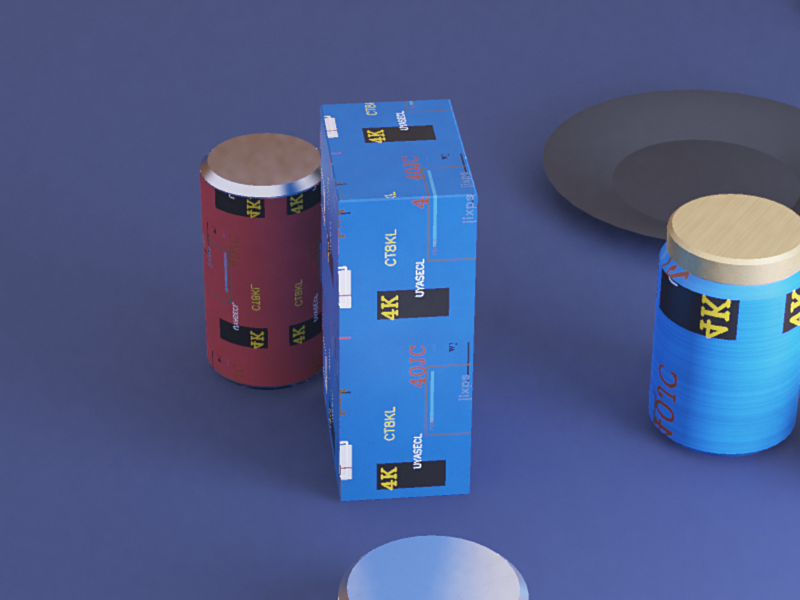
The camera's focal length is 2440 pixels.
is the box at 397,298 closer than 0.5 m to the camera
A: No B: Yes
Answer:
A
How far are the box at 397,298 and the jar at 727,326 from each other?
A: 0.36 m B: 0.17 m
Answer:
B
Based on this photo, what's the distance between the point at 183,233 and the can at 263,260?
A: 0.10 m B: 0.38 m C: 0.05 m D: 0.20 m
Answer:
D
